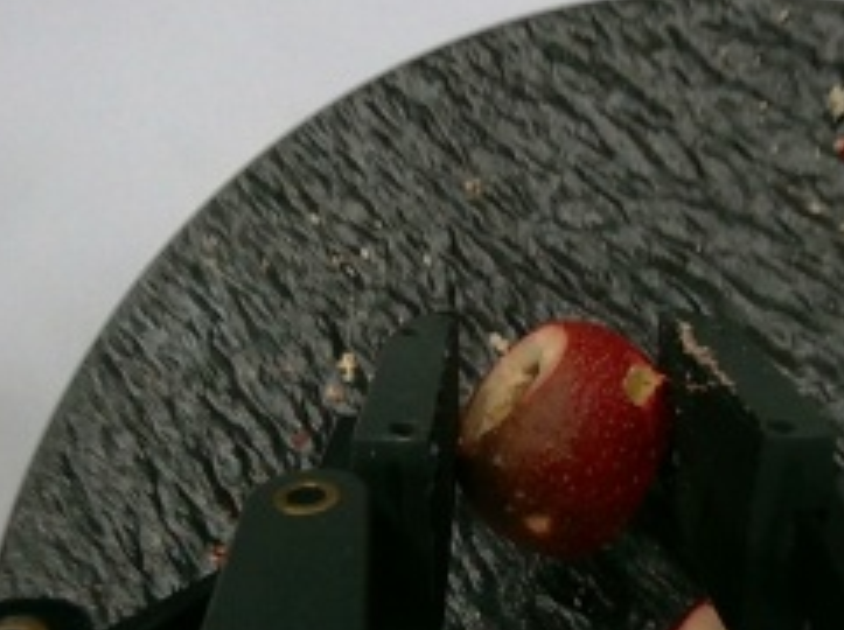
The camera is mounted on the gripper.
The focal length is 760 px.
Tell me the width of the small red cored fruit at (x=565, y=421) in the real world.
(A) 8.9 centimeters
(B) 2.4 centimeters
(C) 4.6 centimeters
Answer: (B) 2.4 centimeters
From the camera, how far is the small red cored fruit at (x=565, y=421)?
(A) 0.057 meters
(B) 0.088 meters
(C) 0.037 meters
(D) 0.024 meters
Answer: (B) 0.088 meters
